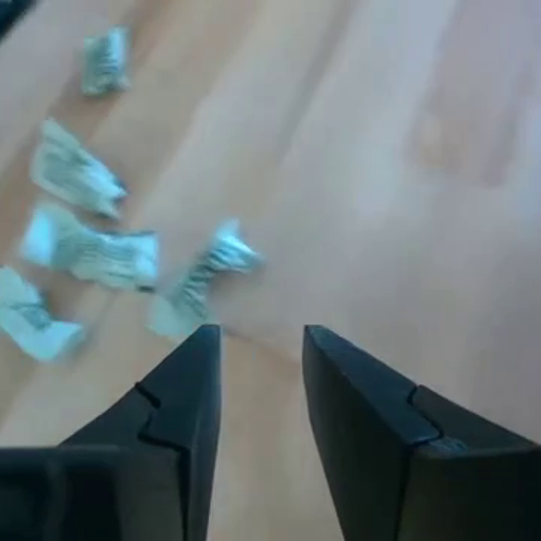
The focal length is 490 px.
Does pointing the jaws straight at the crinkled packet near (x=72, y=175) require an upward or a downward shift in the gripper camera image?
up
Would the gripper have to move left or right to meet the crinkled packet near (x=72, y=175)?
left
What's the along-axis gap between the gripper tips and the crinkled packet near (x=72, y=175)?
4.3 inches
